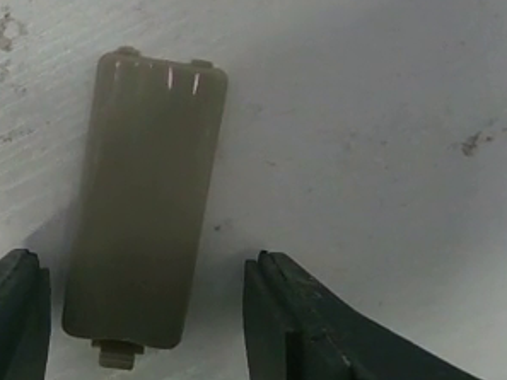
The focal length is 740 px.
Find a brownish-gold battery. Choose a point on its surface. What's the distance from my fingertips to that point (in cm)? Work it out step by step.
Where the fingertips would meet: at (145, 262), depth ≈ 14.9 cm
Brownish-gold battery: at (157, 108), depth ≈ 13.6 cm
Ahead = object depth - fingertip depth = 13.6 - 14.9 = -1.3 cm
Right of the fingertips ≈ 0.3 cm
Down from the fingertips ≈ -3.0 cm
Straight-line distance = sqrt(ahead^2 + right^2 + down^2) = sqrt((-1.3)^2 + 0.3^2 + (-3.0)^2) = 3.3 cm
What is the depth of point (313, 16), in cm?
13.3
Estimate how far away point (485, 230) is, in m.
0.147
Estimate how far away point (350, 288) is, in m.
0.152
